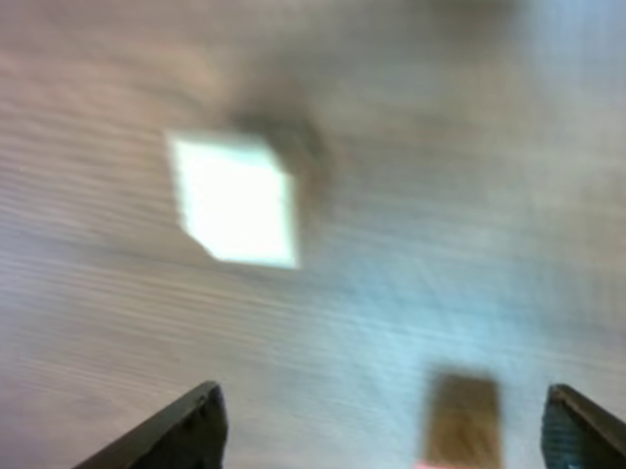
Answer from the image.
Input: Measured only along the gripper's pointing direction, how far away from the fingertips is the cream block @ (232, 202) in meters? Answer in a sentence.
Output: The approach-axis offset between the TCP and the cream block @ (232, 202) is 0.082 m.
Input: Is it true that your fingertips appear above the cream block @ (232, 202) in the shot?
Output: No.
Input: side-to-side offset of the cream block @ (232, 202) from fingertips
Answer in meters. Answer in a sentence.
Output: Laterally, the cream block @ (232, 202) lies away from the gripper tips by 0.053 m to the left.
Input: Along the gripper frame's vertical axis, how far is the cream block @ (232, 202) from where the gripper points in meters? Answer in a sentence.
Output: Seen from the wrist camera, the cream block @ (232, 202) sits off the gripper axis vertically, at 0.015 m up.
